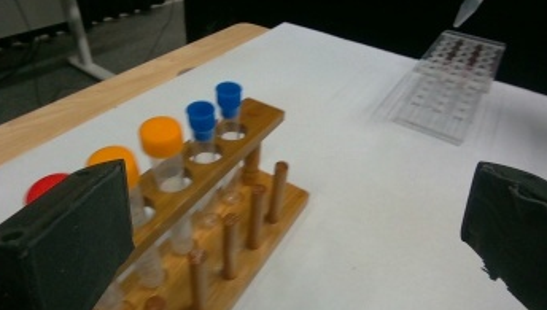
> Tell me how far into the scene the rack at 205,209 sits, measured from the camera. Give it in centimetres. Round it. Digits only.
26
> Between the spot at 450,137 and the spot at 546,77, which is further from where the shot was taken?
spot at 546,77
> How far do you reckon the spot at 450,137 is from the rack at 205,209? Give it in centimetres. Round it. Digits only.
30
